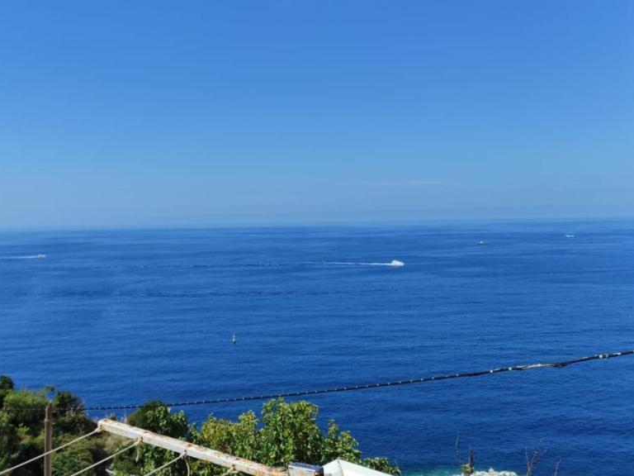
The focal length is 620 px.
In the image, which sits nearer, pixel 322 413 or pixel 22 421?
pixel 22 421

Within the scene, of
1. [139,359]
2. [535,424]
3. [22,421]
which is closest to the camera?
[22,421]

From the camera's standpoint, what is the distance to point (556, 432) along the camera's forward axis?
2471 centimetres

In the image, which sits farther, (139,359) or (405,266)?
(405,266)

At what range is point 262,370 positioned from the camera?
32461 mm

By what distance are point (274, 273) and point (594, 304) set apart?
32.6 metres

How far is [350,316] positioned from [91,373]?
19385 mm

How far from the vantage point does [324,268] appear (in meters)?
73.4

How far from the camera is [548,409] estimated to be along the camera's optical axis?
27418mm

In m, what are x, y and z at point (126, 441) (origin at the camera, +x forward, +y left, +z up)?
(17.97, 5.69, -6.08)

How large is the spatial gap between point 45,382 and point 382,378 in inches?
690

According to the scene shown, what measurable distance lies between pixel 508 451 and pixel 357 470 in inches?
830

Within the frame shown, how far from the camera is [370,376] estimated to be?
3105 cm

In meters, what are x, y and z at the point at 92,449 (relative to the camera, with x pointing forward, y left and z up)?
(17.56, 6.58, -6.19)

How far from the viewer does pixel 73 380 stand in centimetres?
3133

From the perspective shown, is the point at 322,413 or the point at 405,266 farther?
the point at 405,266

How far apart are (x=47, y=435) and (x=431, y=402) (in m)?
25.2

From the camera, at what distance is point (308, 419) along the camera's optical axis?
32.2 ft

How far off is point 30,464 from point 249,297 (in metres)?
36.6

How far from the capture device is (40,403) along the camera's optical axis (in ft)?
63.3

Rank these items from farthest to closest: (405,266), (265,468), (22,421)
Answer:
(405,266) → (22,421) → (265,468)

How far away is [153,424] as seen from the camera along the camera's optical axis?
16066 millimetres

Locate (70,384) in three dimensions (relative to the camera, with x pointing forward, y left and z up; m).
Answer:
(30.72, 12.70, -7.55)
